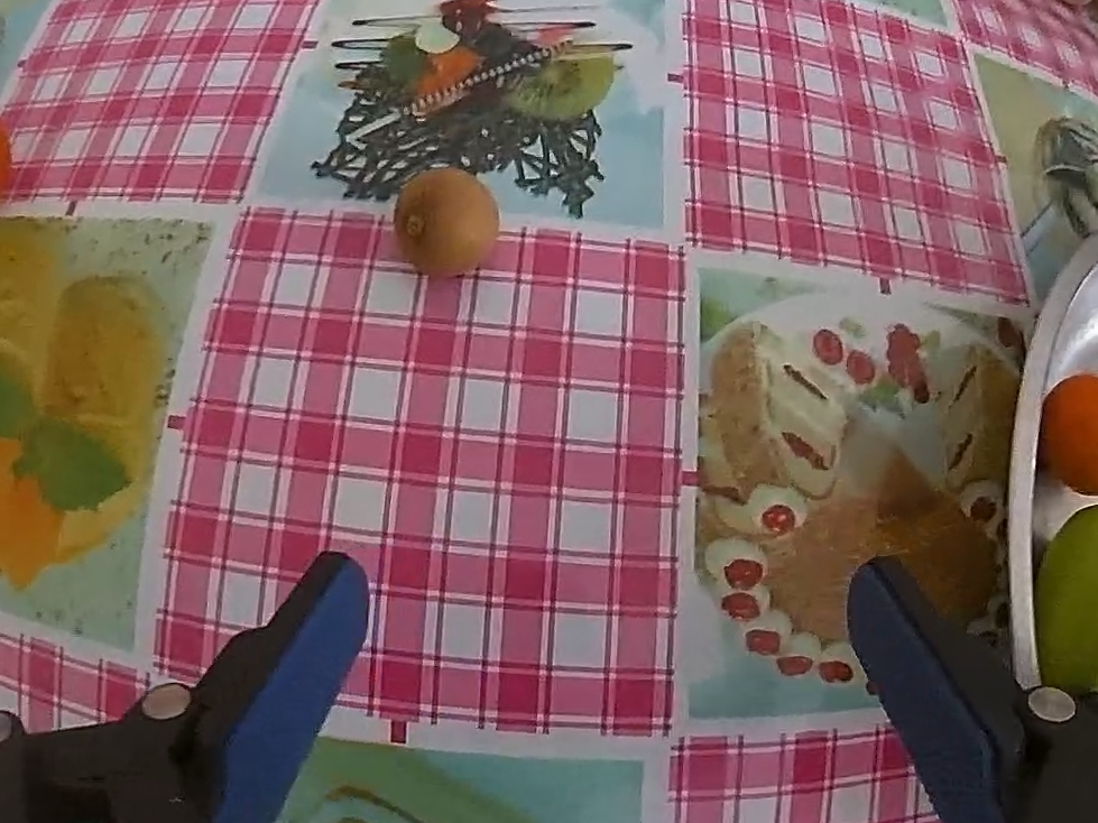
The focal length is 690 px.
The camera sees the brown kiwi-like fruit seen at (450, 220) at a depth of 147mm.
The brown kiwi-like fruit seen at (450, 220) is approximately 24mm in width.
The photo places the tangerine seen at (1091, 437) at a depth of 154mm.
